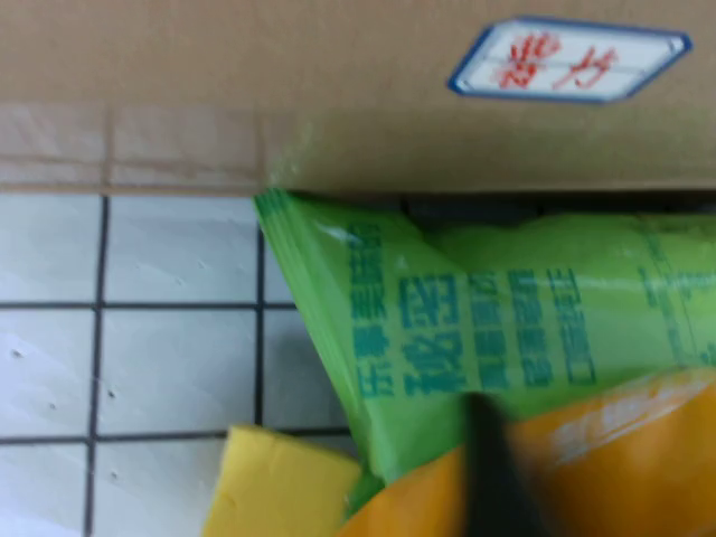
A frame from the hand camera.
Q: Next, the distance between the point at (657, 36) and the point at (144, 461). I need it in m. Number only.
A: 0.174
Q: quick q: the point at (552, 184) farther from cam than the point at (700, 498)? Yes or no?
A: Yes
Q: Less than 0.1 meters between the lens and the point at (575, 370)? Yes or no?
A: No
Q: How far away does the point at (657, 36) sit from the point where this was shot (m)? Number only.
A: 0.116
Q: distance from camera to the point at (188, 501) (m)? Number only.
A: 0.204
Q: distance the point at (188, 501) and the point at (700, 498)
I need it in m. Number only.
A: 0.143
Q: Could you estimate how far the point at (144, 461) is from the camera (m)? Number only.
A: 0.205
Q: How far away from the viewer does the point at (646, 213) sit (m)? Number only.
A: 0.199
